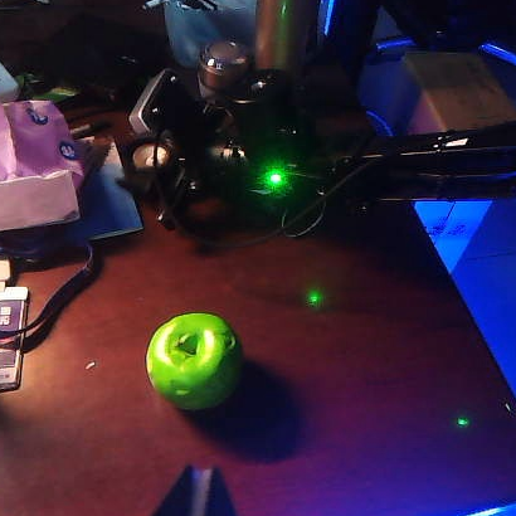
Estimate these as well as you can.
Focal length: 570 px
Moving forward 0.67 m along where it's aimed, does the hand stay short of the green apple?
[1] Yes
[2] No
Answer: 2
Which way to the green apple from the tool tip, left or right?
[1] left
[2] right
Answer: 1
